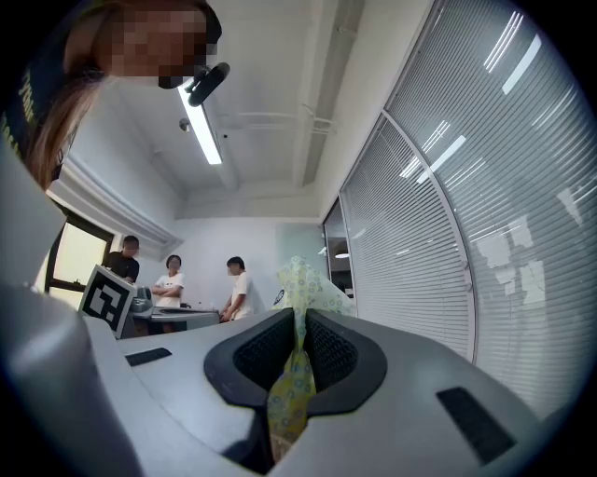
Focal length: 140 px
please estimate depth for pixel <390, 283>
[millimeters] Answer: 898 mm or so.
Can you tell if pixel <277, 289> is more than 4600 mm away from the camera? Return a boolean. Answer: False
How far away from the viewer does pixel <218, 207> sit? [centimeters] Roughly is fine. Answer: Around 264 cm.
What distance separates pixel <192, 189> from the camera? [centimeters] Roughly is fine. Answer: Its depth is about 267 cm.
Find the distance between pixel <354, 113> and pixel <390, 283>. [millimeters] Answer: Roughly 1747 mm in a straight line.
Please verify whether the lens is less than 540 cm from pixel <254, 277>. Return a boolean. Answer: True
